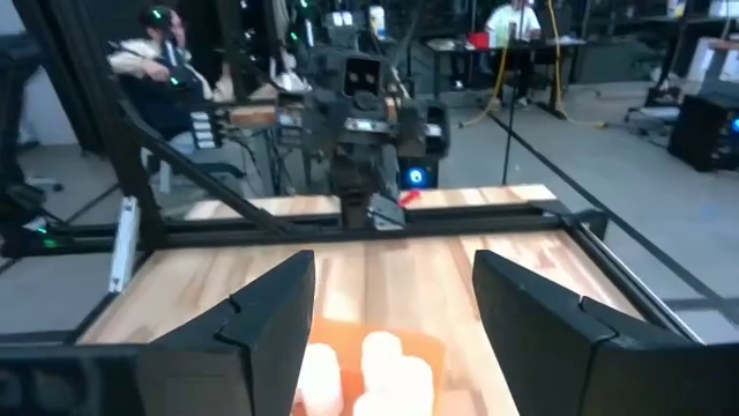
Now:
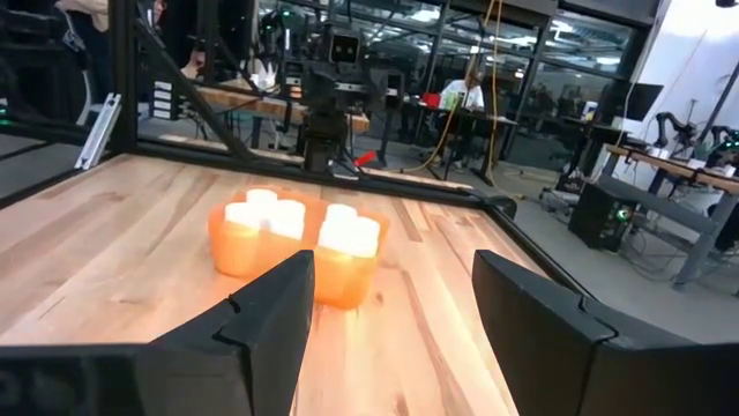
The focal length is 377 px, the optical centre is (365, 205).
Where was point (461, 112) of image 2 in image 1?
[516, 46]
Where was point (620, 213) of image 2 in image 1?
[736, 123]
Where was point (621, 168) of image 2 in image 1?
[733, 65]
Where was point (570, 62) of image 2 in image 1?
out of view
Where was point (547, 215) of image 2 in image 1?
[637, 140]
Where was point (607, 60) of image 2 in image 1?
out of view
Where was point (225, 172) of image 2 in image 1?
[259, 251]
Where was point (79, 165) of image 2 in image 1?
[112, 289]
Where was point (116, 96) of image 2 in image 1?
[131, 200]
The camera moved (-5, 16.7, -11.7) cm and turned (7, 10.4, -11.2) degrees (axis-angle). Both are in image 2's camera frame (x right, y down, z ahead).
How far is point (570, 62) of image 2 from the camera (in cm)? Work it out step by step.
Same point in image 1: out of view, so can't triangulate
Depth by eye ≈ 455.1 cm
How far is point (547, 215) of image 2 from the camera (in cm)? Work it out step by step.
Same point in image 1: (637, 140)
Lens distortion: small
With the camera's turn undone = (637, 140) rotated by (-7, -10.4, 11.2) degrees = (546, 233)
Disparity in y = 233 - 215 = 18 px
Pixels from centre = 233 - 205 = 28 px
Depth = (focal length * move down - pixels from centre * move ahead) / disparity = (377 * 16.7 - 28 * (-11.7)) / 18 = (6295.9 - (-327.6)) / 18 = 6623.5 / 18 = 368.0 cm
